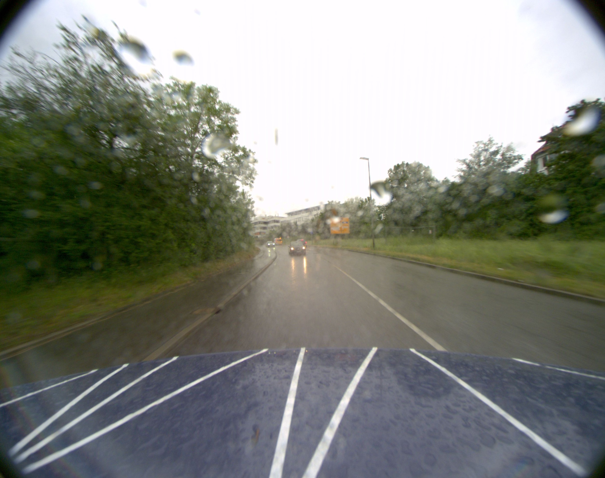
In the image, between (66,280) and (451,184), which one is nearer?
(66,280)

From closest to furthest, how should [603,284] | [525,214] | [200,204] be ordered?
[603,284], [200,204], [525,214]

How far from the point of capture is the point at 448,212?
2716cm

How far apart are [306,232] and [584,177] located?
63.0 m

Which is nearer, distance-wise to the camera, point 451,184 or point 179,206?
point 179,206

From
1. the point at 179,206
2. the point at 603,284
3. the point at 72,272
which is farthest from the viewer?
the point at 179,206

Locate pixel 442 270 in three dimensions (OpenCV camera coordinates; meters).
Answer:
(5.49, 1.14, 8.41)

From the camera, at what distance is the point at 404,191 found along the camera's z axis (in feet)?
125

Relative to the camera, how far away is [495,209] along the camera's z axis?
843 inches

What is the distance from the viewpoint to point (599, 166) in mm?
14514

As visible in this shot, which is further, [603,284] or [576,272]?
[576,272]

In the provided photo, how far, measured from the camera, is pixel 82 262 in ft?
26.7

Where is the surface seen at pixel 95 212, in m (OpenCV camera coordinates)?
(-6.85, -0.94, 7.00)

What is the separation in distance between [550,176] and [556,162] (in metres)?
1.78

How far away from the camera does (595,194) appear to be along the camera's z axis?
47.4 ft

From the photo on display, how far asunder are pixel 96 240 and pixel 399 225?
40.5 m

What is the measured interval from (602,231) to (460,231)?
12345mm

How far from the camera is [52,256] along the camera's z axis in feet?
24.8

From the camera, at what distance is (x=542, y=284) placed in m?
5.42

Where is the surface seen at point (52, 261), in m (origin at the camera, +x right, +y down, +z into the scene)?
(-8.85, 0.72, 7.50)

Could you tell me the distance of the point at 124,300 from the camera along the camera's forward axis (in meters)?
6.16

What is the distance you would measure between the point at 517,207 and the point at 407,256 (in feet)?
52.0

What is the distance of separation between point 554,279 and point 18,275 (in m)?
15.8
